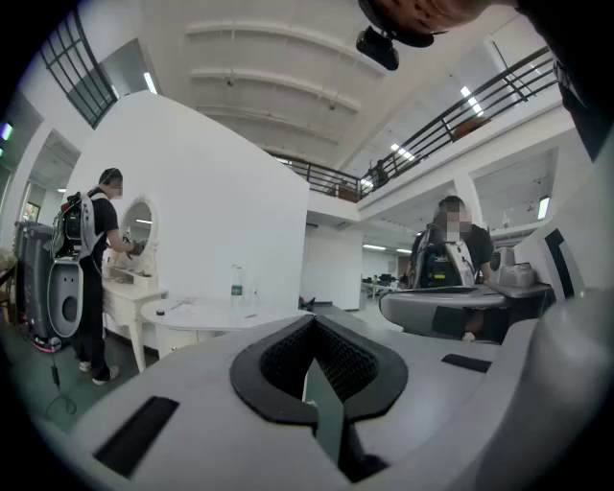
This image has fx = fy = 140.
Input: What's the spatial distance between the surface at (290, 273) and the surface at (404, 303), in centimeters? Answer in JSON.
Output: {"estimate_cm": 120.7}
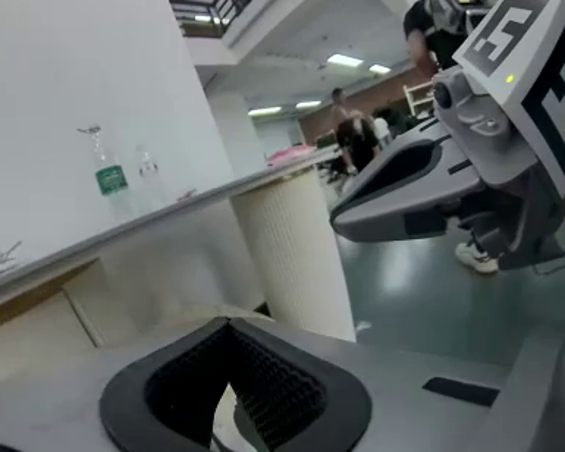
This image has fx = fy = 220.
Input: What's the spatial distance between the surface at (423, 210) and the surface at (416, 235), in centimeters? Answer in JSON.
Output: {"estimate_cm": 1.4}
